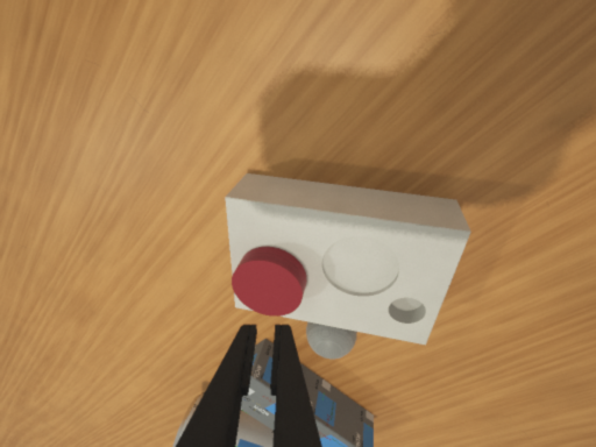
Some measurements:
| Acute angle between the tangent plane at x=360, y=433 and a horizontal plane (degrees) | 90 |
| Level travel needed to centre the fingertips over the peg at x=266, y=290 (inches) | 2.1 |
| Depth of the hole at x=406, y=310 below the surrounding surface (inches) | 0.4 |
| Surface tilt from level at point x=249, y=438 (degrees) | 82 |
